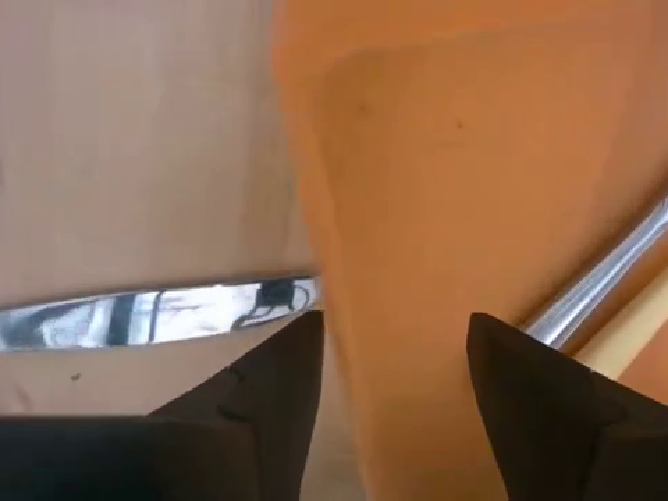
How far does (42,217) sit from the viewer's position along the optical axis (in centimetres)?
14.5

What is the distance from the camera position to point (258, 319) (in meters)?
0.16

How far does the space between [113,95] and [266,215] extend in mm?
57

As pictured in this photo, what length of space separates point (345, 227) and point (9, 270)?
108mm

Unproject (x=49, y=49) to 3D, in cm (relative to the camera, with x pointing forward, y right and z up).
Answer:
(13.4, -8.1, 5.8)

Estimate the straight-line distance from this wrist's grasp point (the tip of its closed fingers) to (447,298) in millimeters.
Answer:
66

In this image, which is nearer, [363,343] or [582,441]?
[582,441]

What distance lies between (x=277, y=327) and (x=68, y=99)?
0.10 meters

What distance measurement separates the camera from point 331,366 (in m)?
0.17

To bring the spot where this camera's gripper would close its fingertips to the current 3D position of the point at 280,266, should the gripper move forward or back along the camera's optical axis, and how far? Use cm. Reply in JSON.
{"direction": "forward", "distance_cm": 5.1}

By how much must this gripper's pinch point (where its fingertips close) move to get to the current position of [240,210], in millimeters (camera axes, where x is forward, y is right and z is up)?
(44, -48, 32)

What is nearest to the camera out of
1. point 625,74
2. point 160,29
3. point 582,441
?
point 582,441

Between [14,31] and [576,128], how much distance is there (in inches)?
7.16

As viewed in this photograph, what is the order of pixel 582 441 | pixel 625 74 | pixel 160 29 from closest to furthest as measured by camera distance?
1. pixel 582 441
2. pixel 160 29
3. pixel 625 74

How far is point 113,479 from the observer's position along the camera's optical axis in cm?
3.6

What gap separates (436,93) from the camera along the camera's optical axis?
0.15 m

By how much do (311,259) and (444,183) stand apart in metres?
0.05

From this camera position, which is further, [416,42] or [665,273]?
[665,273]

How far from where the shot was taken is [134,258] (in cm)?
15.2

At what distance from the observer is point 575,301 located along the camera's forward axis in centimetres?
17.2

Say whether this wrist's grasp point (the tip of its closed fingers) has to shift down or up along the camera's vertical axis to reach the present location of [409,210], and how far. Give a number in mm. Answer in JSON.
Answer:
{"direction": "up", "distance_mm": 33}

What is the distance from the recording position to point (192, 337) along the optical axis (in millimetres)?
160

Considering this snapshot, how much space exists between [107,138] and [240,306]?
0.07 meters

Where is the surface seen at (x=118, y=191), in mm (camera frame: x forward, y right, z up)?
(146, -67, 19)

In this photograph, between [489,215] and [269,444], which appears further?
[489,215]

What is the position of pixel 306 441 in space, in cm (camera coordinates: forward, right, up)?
(9.0, -0.5, -3.8)

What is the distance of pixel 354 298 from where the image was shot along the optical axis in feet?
0.54
